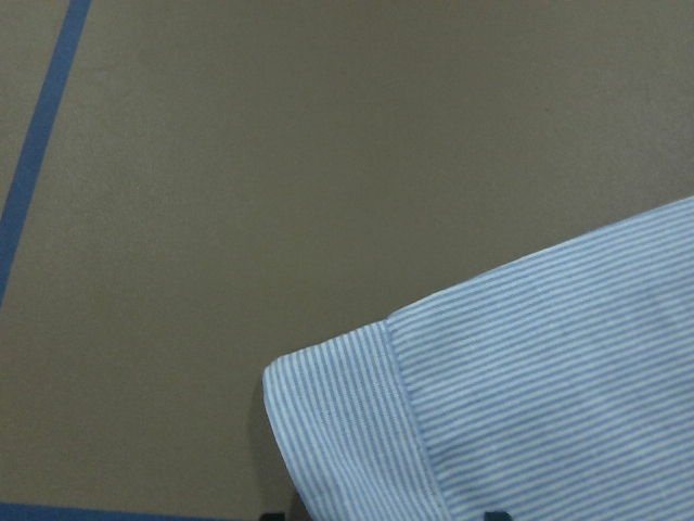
How far away from the viewer does the spot at (518, 306) sit?
A: 438 millimetres
B: 273 millimetres
C: 170 millimetres
Answer: C
How far away from the viewer does the spot at (400, 469) sit?
A: 572 millimetres
B: 1114 millimetres
C: 151 millimetres
D: 294 millimetres
Answer: C
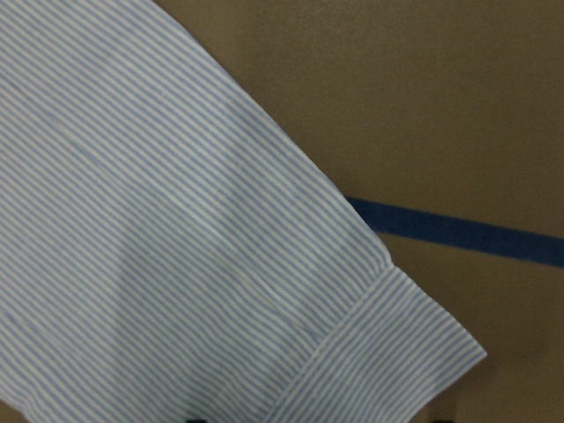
How far away from the viewer does the spot at (85, 134) sit?
A: 137 millimetres
B: 444 millimetres
C: 76 millimetres
D: 247 millimetres
Answer: A
How far away from the viewer does the spot at (495, 113) sit?
A: 134 millimetres
B: 246 millimetres
C: 828 millimetres
D: 451 millimetres
Answer: A
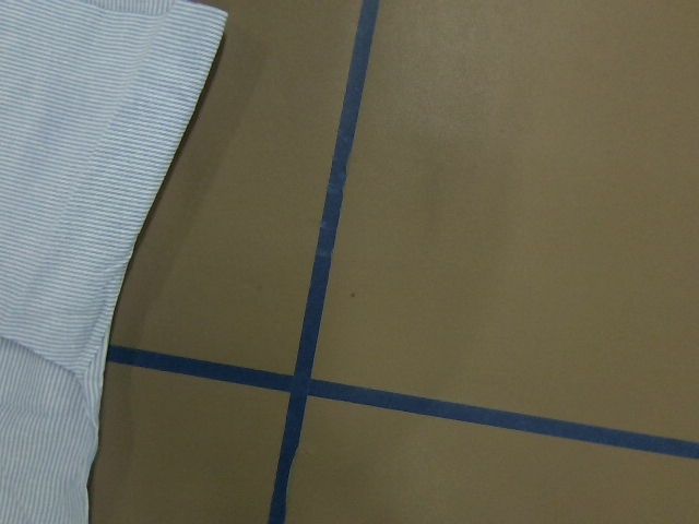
How far away from the viewer does the spot at (336, 103) sit?
A: 609 millimetres
B: 294 millimetres
C: 1261 millimetres
Answer: B
How far away from the viewer does the spot at (166, 186) sit?
A: 291 millimetres
B: 619 millimetres
C: 1315 millimetres
D: 137 millimetres
Answer: A
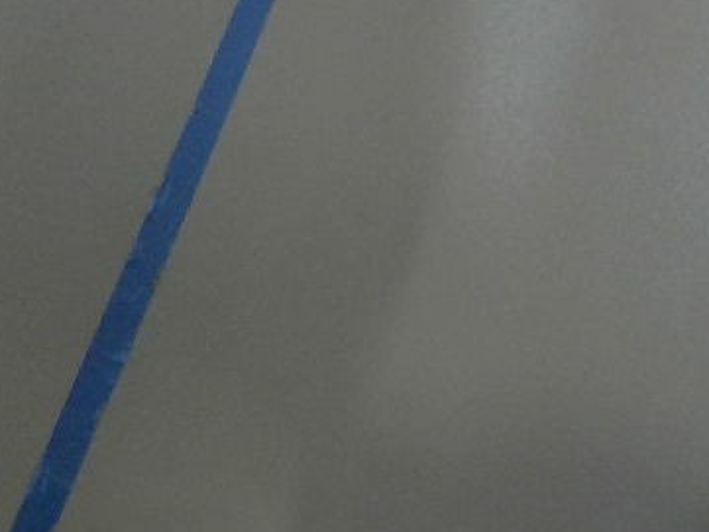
How far away from the viewer does the spot at (116, 67) sit?
A: 268 millimetres
B: 141 millimetres
Answer: A
How far away from the viewer does the spot at (189, 52) sit?
A: 441 millimetres
B: 271 millimetres
Answer: B
